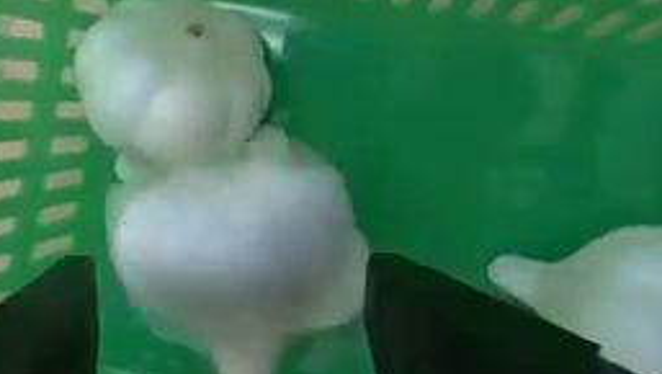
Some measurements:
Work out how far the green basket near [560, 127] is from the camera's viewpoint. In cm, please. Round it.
approximately 17 centimeters
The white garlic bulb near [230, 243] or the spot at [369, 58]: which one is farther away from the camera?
the spot at [369, 58]
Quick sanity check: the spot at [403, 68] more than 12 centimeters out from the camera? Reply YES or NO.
YES
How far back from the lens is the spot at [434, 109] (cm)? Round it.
approximately 17 centimeters
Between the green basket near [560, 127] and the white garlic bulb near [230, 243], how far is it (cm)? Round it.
approximately 7 centimeters
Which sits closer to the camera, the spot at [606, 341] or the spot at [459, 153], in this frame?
the spot at [606, 341]
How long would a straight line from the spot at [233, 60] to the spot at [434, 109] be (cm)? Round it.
approximately 5 centimeters
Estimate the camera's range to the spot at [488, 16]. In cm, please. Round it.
approximately 16 centimeters
